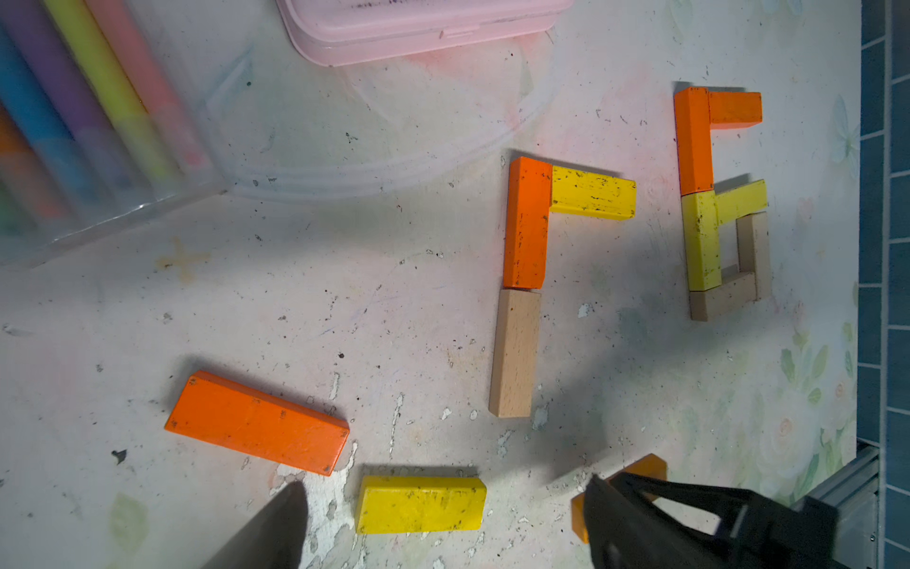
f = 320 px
jaw tips to the chalks seen at (x=74, y=123) forward along the tool axis (millimetres) = 100
the chalks seen at (x=74, y=123) above/below tool axis (wrist cam) (millimetres) = up 91
the chalks seen at (x=74, y=123) offset from gripper (L/R) (millimetres) = left 167
